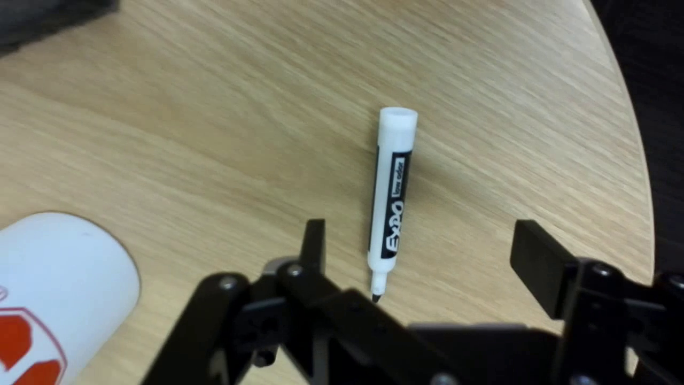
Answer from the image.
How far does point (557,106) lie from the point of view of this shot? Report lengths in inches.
Estimated at 7.6in.

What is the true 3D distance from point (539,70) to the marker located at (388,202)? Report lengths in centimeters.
About 9.6cm apart.

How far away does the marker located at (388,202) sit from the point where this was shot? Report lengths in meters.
Its depth is about 0.207m.

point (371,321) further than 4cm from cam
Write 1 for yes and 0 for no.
1

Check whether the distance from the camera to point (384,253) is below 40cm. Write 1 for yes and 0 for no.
1

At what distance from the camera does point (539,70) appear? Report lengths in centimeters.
Maybe 18.6cm.

